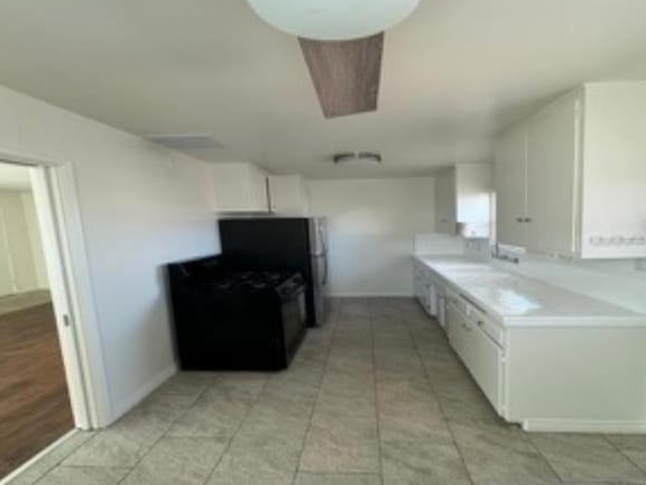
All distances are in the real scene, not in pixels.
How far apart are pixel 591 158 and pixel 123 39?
242 cm

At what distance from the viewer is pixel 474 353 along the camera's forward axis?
8.60 ft

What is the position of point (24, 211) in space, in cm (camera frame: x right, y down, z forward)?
(-470, -49, 533)

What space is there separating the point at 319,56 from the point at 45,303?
7.27 metres

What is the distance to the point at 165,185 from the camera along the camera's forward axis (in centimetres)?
319

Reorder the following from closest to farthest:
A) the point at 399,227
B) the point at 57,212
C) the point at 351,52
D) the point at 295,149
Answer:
1. the point at 351,52
2. the point at 57,212
3. the point at 295,149
4. the point at 399,227

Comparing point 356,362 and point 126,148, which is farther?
point 356,362

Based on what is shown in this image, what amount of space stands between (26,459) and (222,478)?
1308 millimetres

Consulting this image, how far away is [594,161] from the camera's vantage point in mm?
1860

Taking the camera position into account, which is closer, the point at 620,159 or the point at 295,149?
the point at 620,159

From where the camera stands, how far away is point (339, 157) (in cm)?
353

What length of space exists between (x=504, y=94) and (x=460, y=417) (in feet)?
7.12

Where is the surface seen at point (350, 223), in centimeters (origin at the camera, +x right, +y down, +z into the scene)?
(48, -32, 568)

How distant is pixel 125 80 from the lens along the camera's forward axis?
1688 mm

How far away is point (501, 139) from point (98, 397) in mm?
3746

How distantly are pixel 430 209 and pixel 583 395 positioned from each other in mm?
3763

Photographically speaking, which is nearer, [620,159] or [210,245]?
[620,159]

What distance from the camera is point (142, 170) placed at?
2.89 metres

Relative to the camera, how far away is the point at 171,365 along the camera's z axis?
10.6ft

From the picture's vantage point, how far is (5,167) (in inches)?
90.8

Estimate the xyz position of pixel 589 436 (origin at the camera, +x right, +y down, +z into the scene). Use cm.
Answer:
(170, 123, 208)

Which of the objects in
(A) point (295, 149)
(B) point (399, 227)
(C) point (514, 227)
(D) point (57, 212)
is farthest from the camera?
(B) point (399, 227)

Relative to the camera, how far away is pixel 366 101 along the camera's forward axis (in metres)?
1.78
